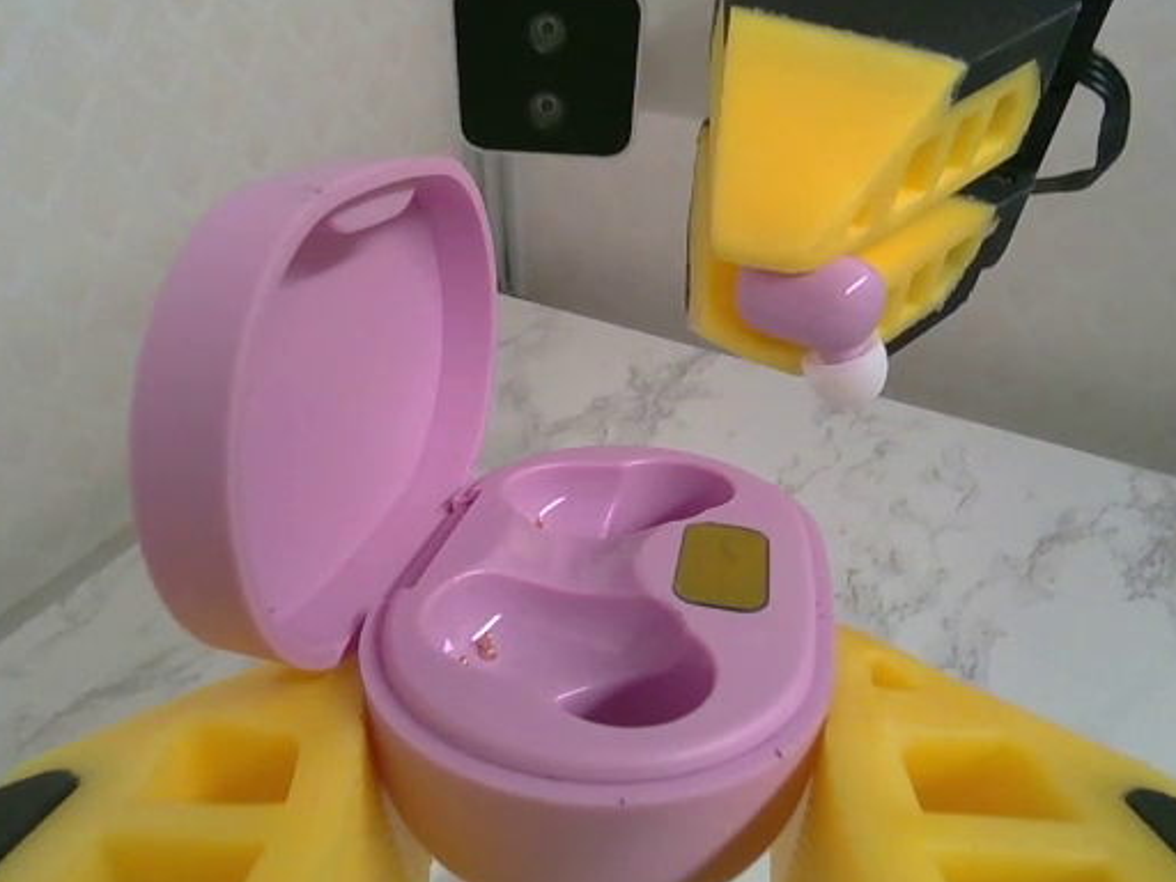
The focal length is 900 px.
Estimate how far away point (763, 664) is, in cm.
6.9
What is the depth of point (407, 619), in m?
0.07
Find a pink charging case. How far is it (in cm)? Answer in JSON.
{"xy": [586, 630], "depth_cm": 7.7}
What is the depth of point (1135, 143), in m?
0.59
